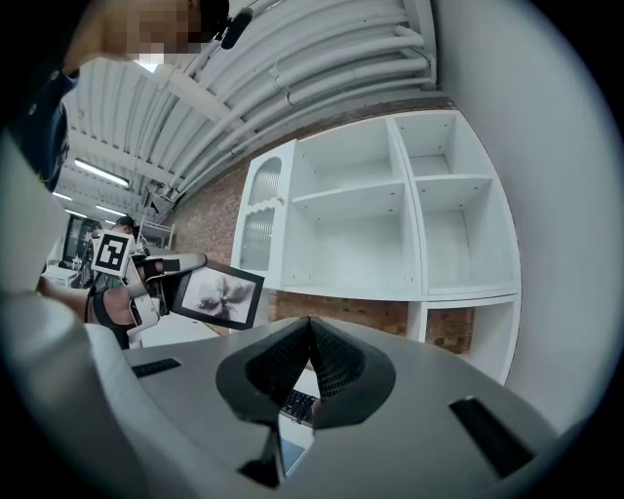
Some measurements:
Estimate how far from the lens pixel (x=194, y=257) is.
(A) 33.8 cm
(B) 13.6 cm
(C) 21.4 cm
(C)
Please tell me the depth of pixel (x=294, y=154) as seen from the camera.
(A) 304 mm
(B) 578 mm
(B)
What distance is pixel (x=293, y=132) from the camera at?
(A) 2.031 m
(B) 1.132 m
(B)
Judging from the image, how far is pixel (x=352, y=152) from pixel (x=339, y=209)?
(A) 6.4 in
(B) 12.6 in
(B)
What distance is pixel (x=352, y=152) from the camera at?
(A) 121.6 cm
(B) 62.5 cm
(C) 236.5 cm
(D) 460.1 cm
(B)
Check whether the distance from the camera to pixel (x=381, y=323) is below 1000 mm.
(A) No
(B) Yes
(B)
